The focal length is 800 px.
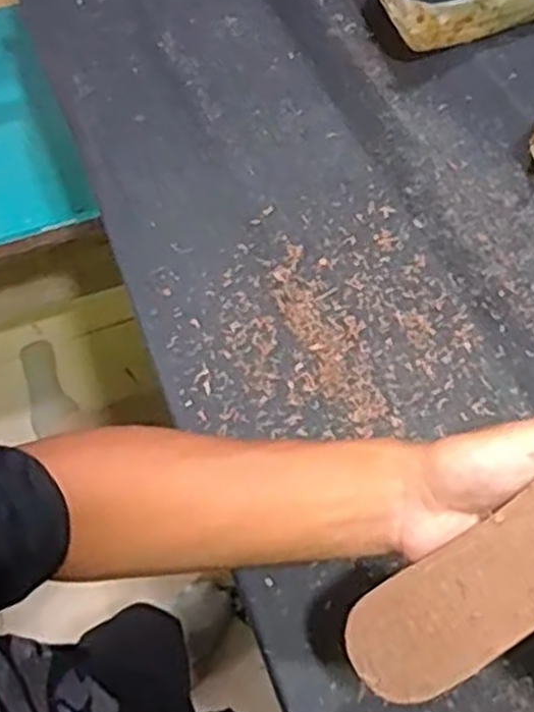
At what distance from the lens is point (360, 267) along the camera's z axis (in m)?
0.606

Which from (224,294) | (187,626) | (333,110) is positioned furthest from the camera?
(187,626)

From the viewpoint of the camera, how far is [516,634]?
1.231 ft

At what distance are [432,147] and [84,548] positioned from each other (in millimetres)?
448

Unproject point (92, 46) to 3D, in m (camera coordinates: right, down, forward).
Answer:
(-0.167, -0.297, 0.723)

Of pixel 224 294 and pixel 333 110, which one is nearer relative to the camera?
pixel 224 294

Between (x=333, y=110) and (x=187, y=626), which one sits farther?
(x=187, y=626)

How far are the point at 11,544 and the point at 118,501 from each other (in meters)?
0.058

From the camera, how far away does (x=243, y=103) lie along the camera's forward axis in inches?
26.95

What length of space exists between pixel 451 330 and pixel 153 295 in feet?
0.734

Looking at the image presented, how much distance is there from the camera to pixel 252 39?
720 millimetres

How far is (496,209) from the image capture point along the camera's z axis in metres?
0.649

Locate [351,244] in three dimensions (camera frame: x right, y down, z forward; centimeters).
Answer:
(6.6, -9.0, 61.5)

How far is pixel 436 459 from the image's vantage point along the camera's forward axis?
386 mm

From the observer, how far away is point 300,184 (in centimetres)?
64.4

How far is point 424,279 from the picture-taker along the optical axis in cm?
60.0

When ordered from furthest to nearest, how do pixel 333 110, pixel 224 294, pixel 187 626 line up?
pixel 187 626 > pixel 333 110 > pixel 224 294

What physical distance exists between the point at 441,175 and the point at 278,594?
364 millimetres

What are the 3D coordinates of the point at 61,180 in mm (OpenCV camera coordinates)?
(-262, -228, 1001)

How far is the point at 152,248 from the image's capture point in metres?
0.622

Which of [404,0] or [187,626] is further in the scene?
[187,626]

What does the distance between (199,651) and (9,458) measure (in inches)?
39.57

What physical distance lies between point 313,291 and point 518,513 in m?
0.270
